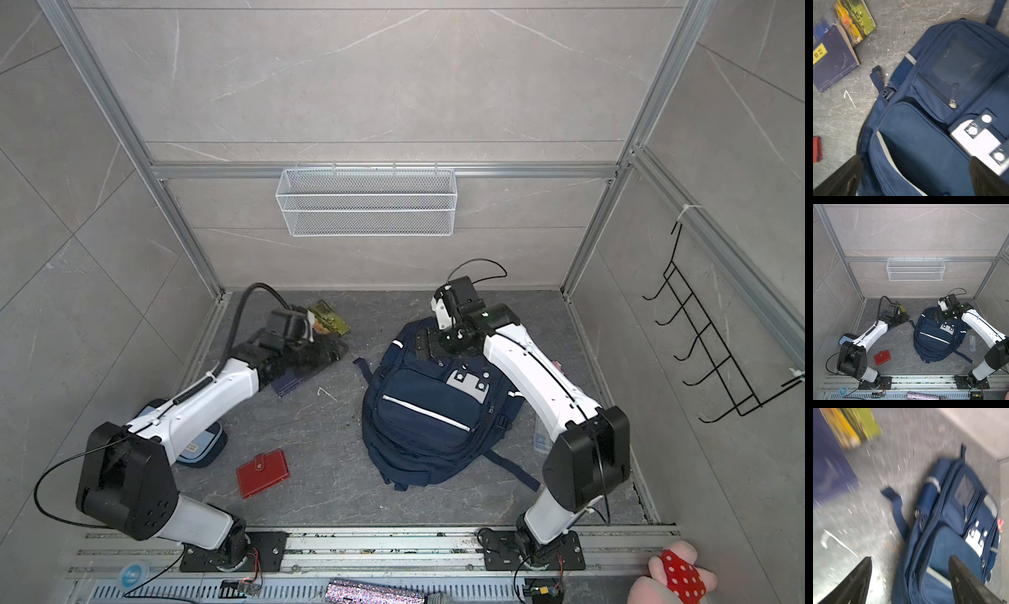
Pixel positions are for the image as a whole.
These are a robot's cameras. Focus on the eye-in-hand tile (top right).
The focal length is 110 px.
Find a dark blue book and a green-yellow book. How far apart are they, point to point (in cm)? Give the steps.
Dark blue book: pixel (831, 59), depth ≈ 35.2 cm
Green-yellow book: pixel (855, 20), depth ≈ 34.5 cm
Offset in the image plane ≈ 13.7 cm
Depth offset = 35.2 - 34.5 = 0.7 cm
Total distance = √(offset in the image plane² + depth offset²) = √(13.7² + 0.7²) = 13.7 cm
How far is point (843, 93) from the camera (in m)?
0.36
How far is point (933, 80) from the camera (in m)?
0.23
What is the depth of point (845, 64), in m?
0.34
